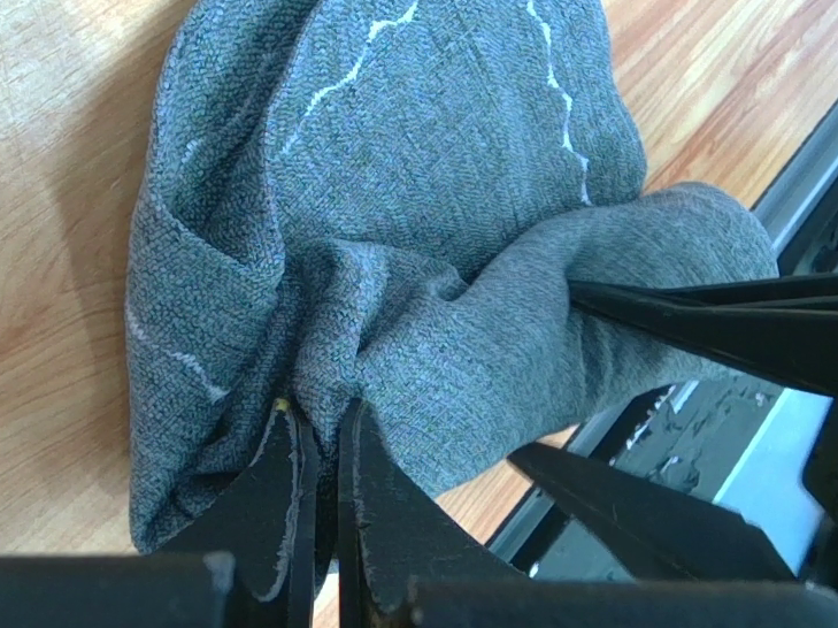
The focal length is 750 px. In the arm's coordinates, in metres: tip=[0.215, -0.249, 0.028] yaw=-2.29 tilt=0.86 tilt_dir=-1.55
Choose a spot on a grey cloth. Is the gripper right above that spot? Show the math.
Grey cloth: at (397, 177)
Going straight down, the gripper lands at: (260, 381)
Gap right in the picture ≈ 0.036 m
Gap up in the picture ≈ 0.042 m
Picture right, in the arm's axes = (cos(yaw), sin(yaw)) = (cos(-2.29), sin(-2.29)) = (-0.659, -0.752)
Picture up, in the arm's axes = (-sin(yaw), cos(yaw)) = (0.752, -0.659)
Move = gap right × picture right + gap up × picture up = 0.036 × (-0.659, -0.752) + 0.042 × (0.752, -0.659) = (0.008, -0.055) m
Goal = tip + move = (0.215, -0.249) + (0.008, -0.055) = (0.223, -0.304) m
Distance to move = √(0.008² + (-0.055)²) = 0.056 m
Lined up (within 0.02 m)? 0.056 ≥ 0.02, so no
